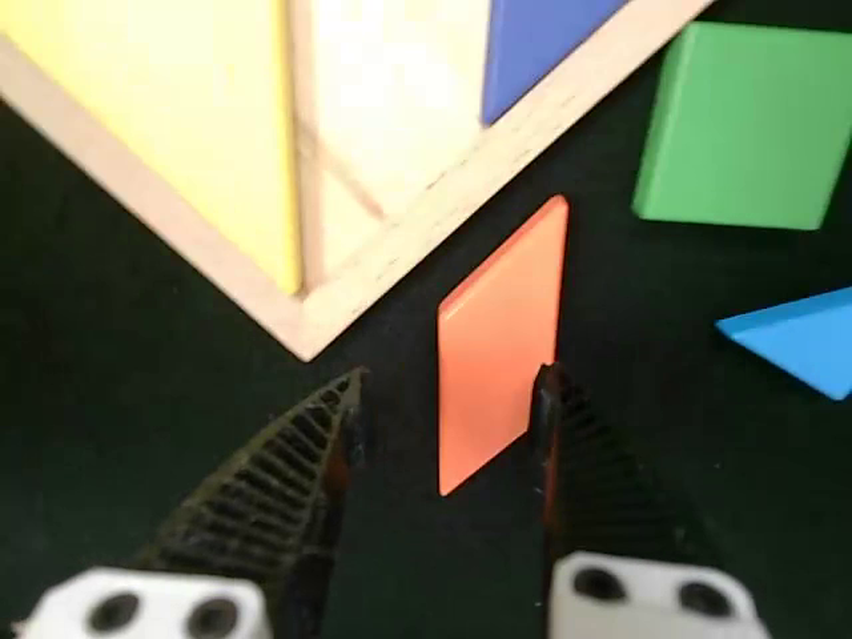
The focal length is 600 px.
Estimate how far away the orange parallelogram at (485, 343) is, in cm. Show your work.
Actual size ≈ 2.6 cm
Edges: (438, 339), (553, 350)
Size in pixels = √((553 - 438)² + (350 - 339)²) = 116 px
Depth = focal length · actual size / size in pixels = 600 · 2.6 / 116 = 13.4 cm
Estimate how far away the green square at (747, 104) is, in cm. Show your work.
Actual size ≈ 3.5 cm
Edges: (738, 223), (753, 27)
Size in pixels = √((753 - 738)² + (223 - 27)²) = 197 px
Depth = focal length · actual size / size in pixels = 600 · 3.5 / 197 = 10.7 cm
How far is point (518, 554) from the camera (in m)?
0.164
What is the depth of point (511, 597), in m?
0.170
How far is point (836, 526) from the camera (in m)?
0.162
